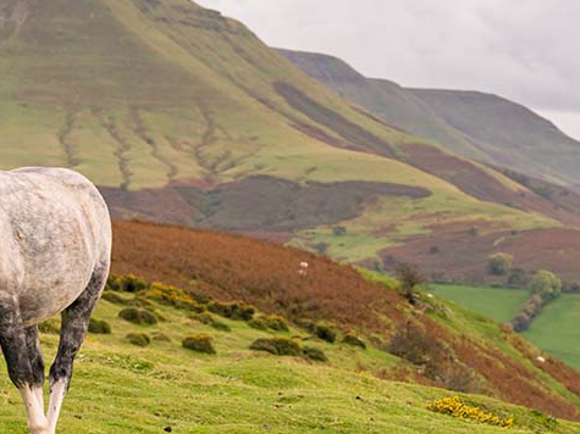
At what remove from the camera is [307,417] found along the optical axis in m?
30.1

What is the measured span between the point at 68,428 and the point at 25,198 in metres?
7.51

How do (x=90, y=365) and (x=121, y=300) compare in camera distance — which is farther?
(x=121, y=300)

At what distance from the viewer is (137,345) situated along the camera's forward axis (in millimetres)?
46832

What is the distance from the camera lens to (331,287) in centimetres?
7902

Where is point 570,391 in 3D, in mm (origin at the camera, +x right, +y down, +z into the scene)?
(21632, 13538, 79621)

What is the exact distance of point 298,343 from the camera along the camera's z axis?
2227 inches

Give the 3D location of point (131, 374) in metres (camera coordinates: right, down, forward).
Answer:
(-5.22, 5.20, 33.36)

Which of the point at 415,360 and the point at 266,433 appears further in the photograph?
the point at 415,360

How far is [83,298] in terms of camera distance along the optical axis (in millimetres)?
19084

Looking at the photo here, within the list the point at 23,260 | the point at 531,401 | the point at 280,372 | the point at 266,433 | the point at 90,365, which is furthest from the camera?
the point at 531,401

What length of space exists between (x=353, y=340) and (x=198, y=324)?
12.5 meters

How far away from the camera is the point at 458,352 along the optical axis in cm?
7099

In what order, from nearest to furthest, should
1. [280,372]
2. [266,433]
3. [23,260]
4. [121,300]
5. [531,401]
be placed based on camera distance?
[23,260] < [266,433] < [280,372] < [121,300] < [531,401]

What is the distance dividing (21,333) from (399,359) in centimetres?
4961

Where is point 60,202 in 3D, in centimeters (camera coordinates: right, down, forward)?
(-392, -24, 1736)

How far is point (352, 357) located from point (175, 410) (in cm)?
3183

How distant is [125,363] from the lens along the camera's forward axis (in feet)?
121

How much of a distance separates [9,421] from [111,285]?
37474 millimetres

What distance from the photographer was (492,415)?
40271 mm

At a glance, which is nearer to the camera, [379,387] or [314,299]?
[379,387]

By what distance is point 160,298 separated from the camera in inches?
2339

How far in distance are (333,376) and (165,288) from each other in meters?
21.4
